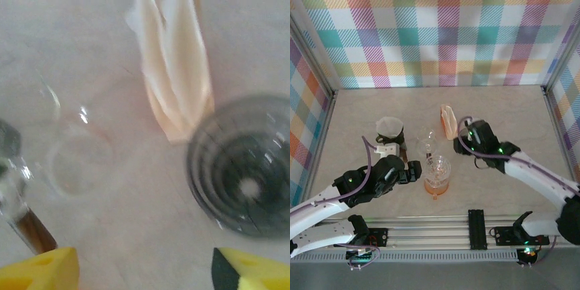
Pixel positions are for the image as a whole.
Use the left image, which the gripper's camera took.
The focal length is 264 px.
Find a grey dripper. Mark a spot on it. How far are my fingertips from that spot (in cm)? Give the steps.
Where the fingertips would meet: at (145, 260), depth ≈ 9.3 cm
Grey dripper: at (269, 174), depth ≈ 23.6 cm
Ahead = object depth − fingertip depth = 23.6 − 9.3 = 14.3 cm
Right of the fingertips ≈ 11.3 cm
Down from the fingertips ≈ -2.4 cm
Total distance = √(ahead² + right² + down²) = √(14.3² + 11.3² + (-2.4)²) = 18.4 cm
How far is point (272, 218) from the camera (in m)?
0.190
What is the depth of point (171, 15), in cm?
21.8
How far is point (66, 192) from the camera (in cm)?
30.7
